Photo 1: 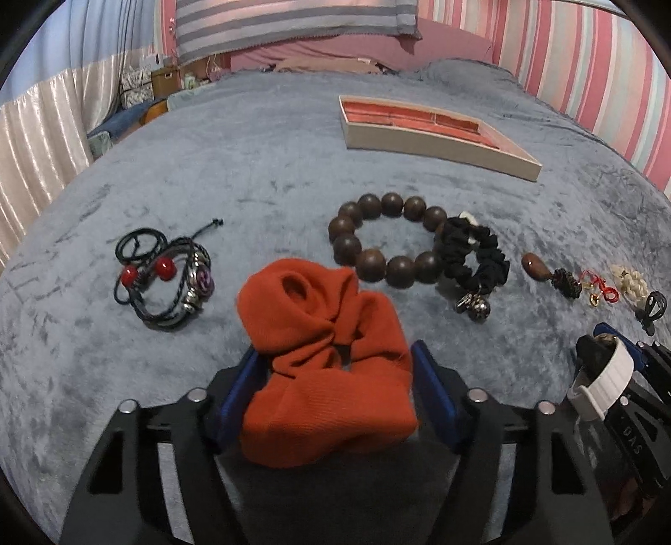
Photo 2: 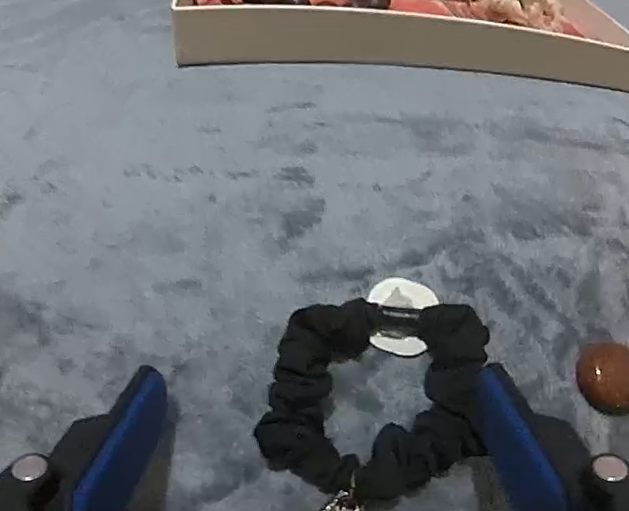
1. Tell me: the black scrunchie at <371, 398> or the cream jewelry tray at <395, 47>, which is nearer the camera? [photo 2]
The black scrunchie is the nearer one.
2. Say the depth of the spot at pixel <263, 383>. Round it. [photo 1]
About 4in from the camera.
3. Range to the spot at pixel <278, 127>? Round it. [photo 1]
14in from the camera.
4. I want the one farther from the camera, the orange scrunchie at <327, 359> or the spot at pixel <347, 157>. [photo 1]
I think the spot at pixel <347, 157>.
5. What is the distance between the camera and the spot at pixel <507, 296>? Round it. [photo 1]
About 6in from the camera.
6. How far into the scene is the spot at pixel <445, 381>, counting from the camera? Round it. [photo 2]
Estimated at 5in.
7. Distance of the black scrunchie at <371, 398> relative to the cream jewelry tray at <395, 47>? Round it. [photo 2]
Just about 8in.
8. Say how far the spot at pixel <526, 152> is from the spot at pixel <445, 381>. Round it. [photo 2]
About 6in, straight-line.
